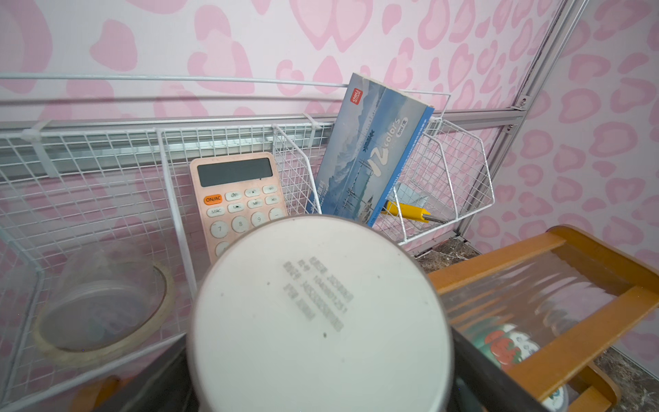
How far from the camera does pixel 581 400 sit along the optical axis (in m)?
0.273

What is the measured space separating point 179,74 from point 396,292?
0.865 feet

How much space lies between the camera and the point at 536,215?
0.650 metres

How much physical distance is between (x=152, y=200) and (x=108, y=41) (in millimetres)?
144

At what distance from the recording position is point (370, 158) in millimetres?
247

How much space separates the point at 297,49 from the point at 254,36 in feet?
0.169

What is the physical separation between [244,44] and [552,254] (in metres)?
0.416

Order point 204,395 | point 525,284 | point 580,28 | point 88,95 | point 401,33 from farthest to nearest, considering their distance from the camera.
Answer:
point 580,28, point 401,33, point 525,284, point 88,95, point 204,395

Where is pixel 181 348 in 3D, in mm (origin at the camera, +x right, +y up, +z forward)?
(-45, -43, 74)

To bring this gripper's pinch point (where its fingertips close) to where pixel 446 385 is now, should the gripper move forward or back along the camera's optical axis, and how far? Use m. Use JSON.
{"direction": "back", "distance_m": 0.034}

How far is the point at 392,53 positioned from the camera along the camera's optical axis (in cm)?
34.8

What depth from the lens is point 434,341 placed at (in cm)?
6.7

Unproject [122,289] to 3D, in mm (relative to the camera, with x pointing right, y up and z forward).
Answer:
(-148, -58, 170)

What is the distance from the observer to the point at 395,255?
0.085 m

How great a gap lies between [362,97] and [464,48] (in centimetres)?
33.1

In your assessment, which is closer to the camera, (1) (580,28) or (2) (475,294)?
(2) (475,294)

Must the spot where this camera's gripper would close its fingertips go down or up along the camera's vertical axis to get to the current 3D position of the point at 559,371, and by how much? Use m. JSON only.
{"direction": "down", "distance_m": 0.061}

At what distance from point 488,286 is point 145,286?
308mm

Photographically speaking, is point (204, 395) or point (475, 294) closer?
point (204, 395)

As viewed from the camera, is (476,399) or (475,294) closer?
(476,399)

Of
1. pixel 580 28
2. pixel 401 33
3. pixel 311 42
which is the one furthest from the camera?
pixel 580 28

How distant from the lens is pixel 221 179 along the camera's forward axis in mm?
225

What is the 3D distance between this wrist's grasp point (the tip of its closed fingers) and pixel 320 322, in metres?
0.032

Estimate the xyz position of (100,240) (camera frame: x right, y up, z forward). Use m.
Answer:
(-0.252, -0.038, 0.261)

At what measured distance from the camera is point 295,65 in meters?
0.284

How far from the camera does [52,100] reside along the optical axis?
7.43 inches

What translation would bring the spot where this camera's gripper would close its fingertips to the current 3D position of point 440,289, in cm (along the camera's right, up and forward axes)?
(11.0, -2.3, 11.8)
